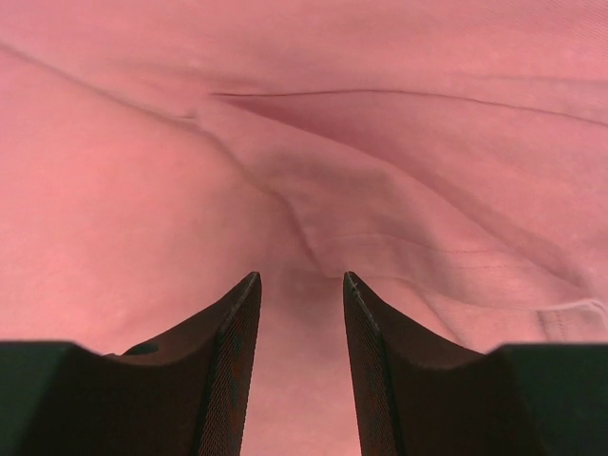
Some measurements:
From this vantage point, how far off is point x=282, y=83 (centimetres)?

14.3

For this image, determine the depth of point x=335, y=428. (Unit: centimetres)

19.3

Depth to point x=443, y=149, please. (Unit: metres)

0.146

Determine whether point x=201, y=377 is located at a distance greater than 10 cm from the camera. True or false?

false

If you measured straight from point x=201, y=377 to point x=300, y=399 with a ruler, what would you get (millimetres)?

137

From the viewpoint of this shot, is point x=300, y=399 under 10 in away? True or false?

true

